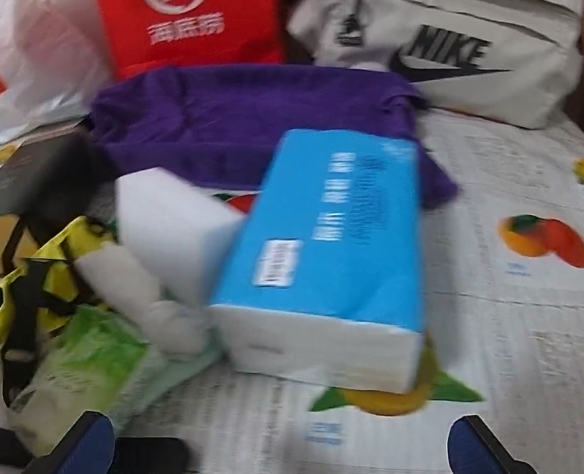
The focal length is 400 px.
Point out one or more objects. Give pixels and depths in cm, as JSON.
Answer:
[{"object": "tissue pack", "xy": [331, 258], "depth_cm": 16.7}]

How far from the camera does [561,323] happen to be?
20.1 centimetres

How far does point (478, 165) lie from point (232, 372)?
0.928 ft

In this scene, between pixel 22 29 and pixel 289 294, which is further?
pixel 22 29

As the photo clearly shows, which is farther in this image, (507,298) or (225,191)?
(225,191)

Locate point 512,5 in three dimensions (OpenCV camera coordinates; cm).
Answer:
(25.0, -28.0, 34.8)

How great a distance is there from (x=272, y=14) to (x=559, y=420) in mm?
484

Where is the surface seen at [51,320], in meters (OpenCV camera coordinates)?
(-0.139, 0.043, 0.194)

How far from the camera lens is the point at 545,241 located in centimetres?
25.6

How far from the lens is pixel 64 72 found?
42.9cm

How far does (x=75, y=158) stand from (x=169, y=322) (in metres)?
0.191

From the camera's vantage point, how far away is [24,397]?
0.148 m

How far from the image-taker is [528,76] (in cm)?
37.0

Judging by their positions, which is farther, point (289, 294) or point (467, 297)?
point (467, 297)

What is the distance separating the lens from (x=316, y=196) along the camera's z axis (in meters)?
0.200

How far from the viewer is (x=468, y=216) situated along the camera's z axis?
0.904 feet

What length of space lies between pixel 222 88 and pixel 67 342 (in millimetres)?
372

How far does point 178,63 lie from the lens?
47.2 cm
